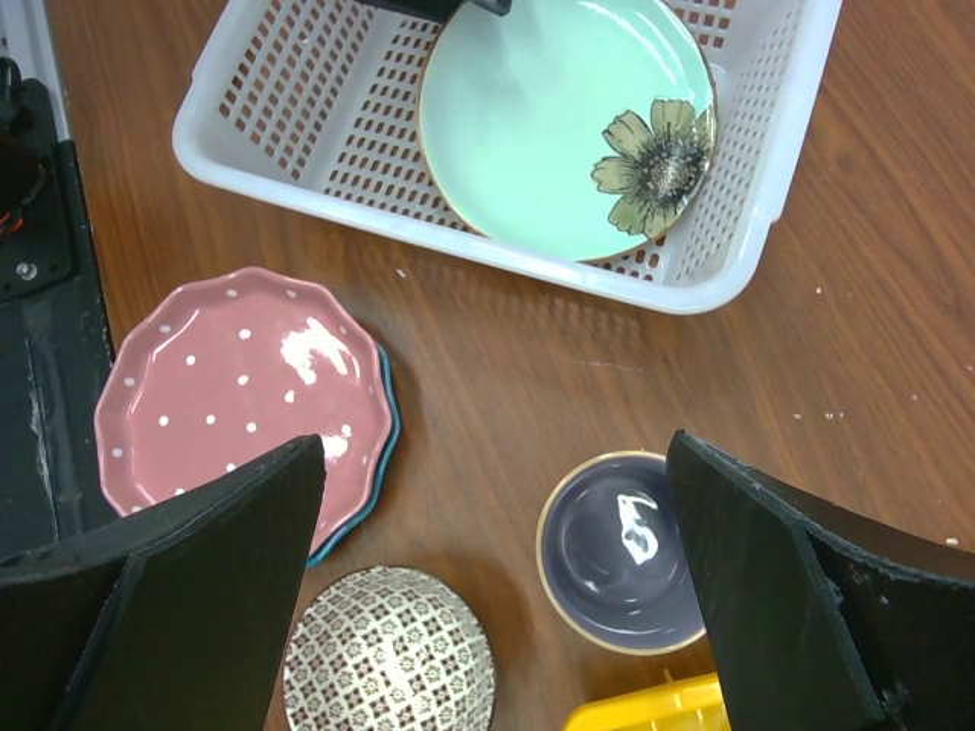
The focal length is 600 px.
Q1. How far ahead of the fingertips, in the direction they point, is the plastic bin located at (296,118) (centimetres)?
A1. 33.5

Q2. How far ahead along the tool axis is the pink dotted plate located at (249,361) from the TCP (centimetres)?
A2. 18.0

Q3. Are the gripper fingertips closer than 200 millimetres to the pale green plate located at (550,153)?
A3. No

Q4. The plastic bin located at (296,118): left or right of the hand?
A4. left

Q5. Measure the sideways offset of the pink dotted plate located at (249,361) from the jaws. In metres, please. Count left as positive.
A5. 0.166

